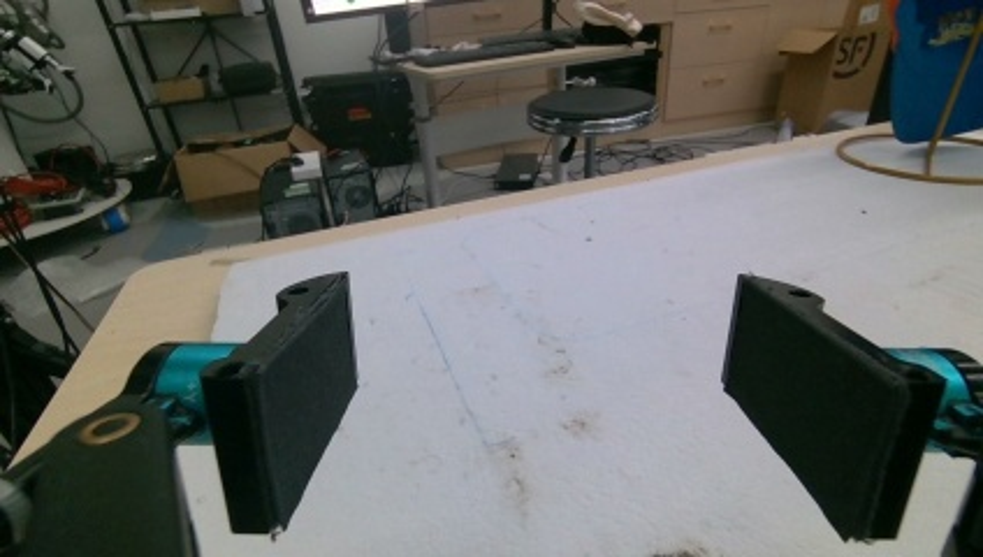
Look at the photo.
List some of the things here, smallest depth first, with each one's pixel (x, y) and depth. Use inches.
white desk: [539, 370], 10.6 in
gold metal ring stand: [928, 175], 17.9 in
black round stool: [592, 112], 44.8 in
black keyboard: [437, 59], 57.6 in
black computer tower: [351, 189], 64.9 in
black keyboard: [559, 35], 69.3 in
white desk: [439, 135], 75.5 in
white desk: [93, 207], 85.6 in
cardboard box: [216, 170], 87.9 in
black metal shelf: [128, 38], 96.5 in
cardboard box: [826, 73], 98.1 in
cardboard box: [177, 89], 98.3 in
black computer tower: [369, 112], 104.9 in
wooden drawer cabinet: [726, 35], 106.6 in
wooden drawer cabinet: [736, 87], 112.5 in

